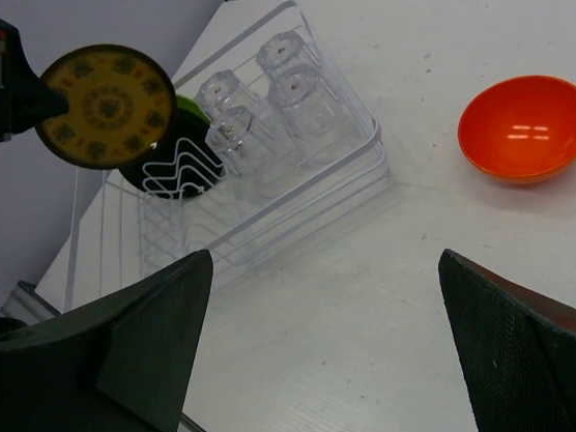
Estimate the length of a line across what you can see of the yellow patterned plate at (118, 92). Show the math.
Real size ~ 14.5 cm
Edges: (101, 168), (113, 45)
Apparent size = sqrt((113 - 101)**2 + (168 - 45)**2) = 124 px
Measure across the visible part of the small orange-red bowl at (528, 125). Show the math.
Real size ~ 10.8 cm
Edges: (482, 171), (570, 84)
Apparent size = sqrt((570 - 482)**2 + (171 - 84)**2) = 124 px
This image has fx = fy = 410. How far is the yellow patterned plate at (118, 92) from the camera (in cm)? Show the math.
Distance from the camera = focal length * real size / apparent size = 410 * 14.5 / 124 = 47.9 cm
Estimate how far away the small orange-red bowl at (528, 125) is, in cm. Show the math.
Distance from the camera = focal length * real size / apparent size = 410 * 10.8 / 124 = 35.7 cm
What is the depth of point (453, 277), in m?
0.136
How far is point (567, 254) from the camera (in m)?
0.348
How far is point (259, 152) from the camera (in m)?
0.481
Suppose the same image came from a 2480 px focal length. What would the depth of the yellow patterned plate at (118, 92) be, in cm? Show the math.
Distance from the camera = focal length * real size / apparent size = 2480 * 14.5 / 124 = 290.0 cm
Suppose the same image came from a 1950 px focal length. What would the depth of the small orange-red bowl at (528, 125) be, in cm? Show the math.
Distance from the camera = focal length * real size / apparent size = 1950 * 10.8 / 124 = 169.8 cm
